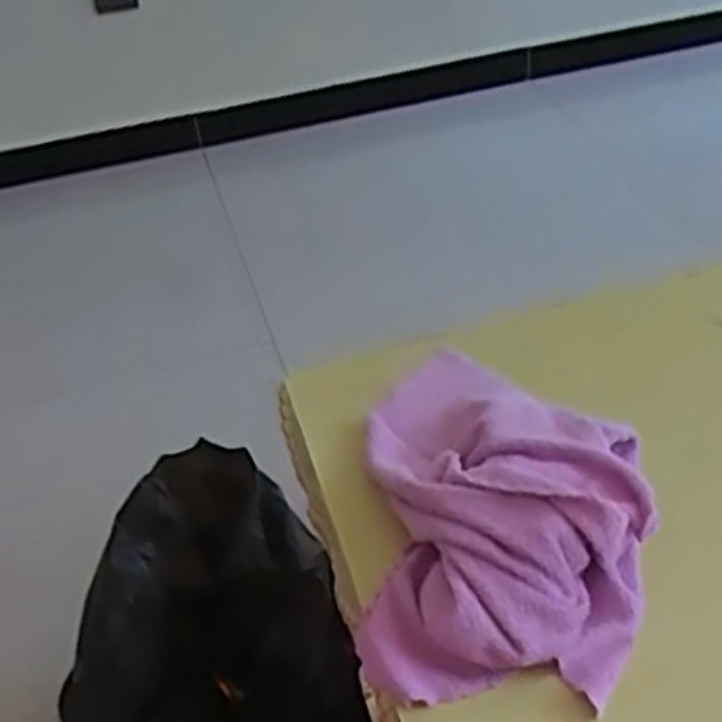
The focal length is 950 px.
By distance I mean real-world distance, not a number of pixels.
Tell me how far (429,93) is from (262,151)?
16.46 inches

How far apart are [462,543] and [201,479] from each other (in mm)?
604

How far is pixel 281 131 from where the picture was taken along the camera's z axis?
2.15 m

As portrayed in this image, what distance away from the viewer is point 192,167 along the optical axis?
2.12 m

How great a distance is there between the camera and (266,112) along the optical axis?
2075mm

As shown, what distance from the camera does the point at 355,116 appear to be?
2.21m

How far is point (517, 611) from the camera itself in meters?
0.47

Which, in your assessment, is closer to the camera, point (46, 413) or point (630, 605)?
point (630, 605)

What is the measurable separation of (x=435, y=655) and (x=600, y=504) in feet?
0.38

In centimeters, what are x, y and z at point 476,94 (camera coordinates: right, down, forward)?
(27.7, -63.4, 231.3)

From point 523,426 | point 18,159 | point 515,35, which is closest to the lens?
point 523,426

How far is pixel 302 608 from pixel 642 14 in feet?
7.73

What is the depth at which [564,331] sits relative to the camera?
0.71 metres

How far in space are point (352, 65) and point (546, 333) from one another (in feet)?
5.92

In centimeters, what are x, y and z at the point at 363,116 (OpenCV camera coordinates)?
(0.7, -55.4, 221.3)

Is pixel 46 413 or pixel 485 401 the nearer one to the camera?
pixel 485 401

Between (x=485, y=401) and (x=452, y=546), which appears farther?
(x=485, y=401)

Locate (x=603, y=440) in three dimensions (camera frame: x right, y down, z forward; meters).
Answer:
(0.148, 0.049, 0.574)

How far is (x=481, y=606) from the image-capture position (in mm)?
478

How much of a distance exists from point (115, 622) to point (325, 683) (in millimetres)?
227

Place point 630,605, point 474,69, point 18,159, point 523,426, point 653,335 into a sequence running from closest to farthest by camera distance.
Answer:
point 630,605 → point 523,426 → point 653,335 → point 18,159 → point 474,69

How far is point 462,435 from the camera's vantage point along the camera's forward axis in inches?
23.45

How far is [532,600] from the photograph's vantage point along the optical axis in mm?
477
